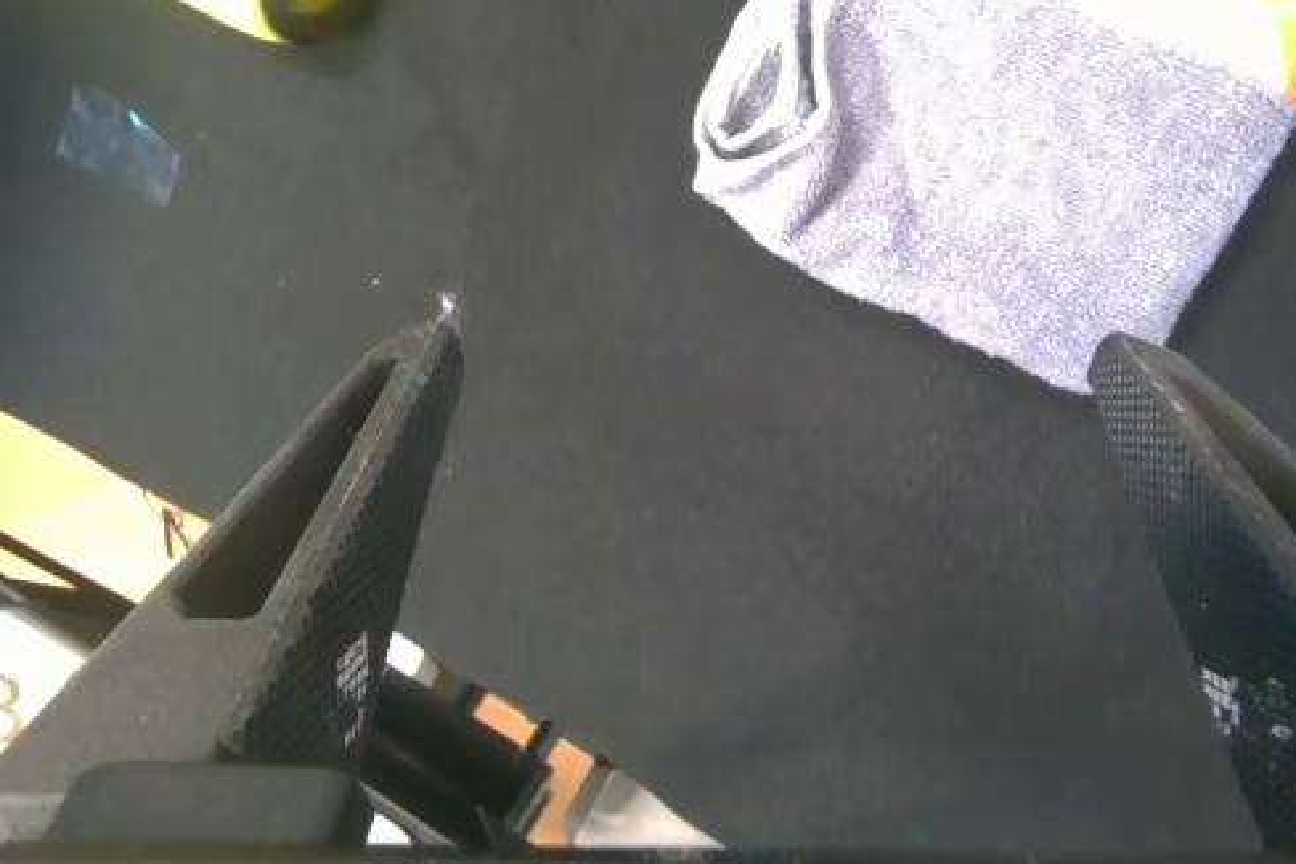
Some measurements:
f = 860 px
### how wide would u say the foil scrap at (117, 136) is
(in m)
Roughly 0.031 meters.

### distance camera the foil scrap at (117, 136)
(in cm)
Roughly 37.3 centimeters.

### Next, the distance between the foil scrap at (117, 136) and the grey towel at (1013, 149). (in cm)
Roughly 37.1 centimeters.

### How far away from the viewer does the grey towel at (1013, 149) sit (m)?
Roughly 0.257 meters.

